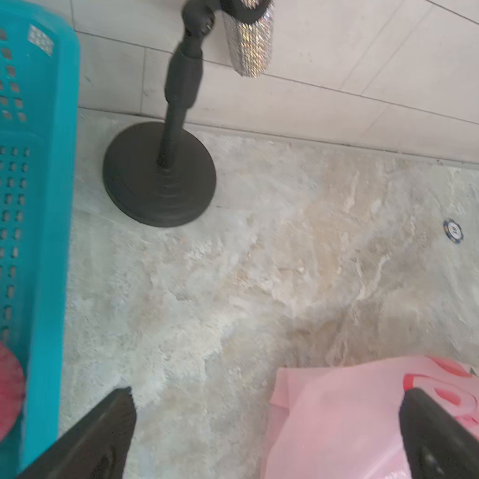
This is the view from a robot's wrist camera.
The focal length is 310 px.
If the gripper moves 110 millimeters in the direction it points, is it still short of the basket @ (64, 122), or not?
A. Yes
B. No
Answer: A.
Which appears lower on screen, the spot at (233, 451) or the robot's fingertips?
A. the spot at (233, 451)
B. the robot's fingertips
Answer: A.
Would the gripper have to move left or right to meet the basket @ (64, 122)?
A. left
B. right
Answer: A.
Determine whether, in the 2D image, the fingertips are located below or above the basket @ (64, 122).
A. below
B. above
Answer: A.
